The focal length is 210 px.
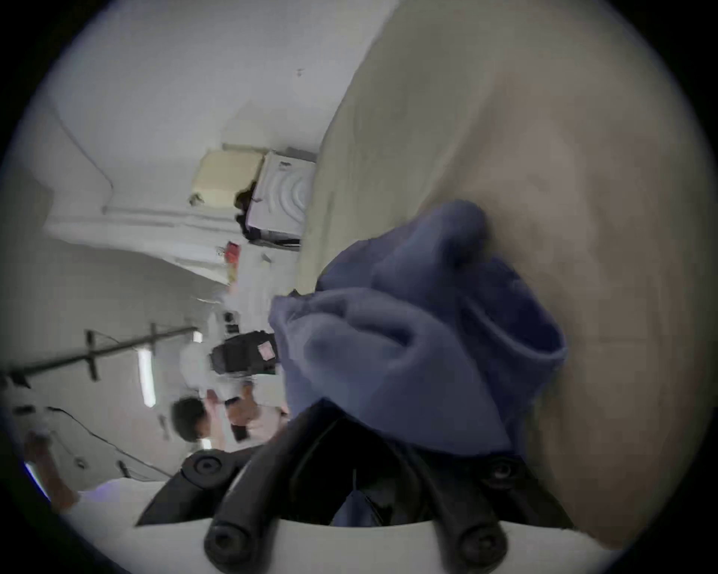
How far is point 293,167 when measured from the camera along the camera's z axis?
1237mm

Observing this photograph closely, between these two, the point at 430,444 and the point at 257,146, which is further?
the point at 257,146

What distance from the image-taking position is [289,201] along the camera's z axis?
1.198m

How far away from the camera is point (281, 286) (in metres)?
1.138

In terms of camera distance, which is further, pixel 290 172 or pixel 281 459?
pixel 290 172

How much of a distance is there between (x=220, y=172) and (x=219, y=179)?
6.5cm

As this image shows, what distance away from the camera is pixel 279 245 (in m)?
1.236

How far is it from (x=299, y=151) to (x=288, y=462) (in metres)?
1.662

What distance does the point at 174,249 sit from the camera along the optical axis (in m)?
1.661

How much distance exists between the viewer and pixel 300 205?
1.216 meters

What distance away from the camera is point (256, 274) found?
1.103 metres

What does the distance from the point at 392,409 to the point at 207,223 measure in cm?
243.4

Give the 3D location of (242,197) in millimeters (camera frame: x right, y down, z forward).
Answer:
(-772, -599, 1189)

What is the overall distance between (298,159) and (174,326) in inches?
103.60

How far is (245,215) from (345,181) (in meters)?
1.172

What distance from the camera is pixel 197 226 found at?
1.739 m

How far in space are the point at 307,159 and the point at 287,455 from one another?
5.591 ft

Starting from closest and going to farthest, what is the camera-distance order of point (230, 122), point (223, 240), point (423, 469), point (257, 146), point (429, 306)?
point (423, 469), point (429, 306), point (230, 122), point (257, 146), point (223, 240)

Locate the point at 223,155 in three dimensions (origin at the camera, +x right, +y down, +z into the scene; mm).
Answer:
(-1012, -989, 1179)

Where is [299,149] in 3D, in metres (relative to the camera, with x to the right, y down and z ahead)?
(-0.422, -0.977, 1.264)

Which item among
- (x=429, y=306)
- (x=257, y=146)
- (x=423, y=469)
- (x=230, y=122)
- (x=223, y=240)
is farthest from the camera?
(x=223, y=240)

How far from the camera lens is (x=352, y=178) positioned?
247 millimetres
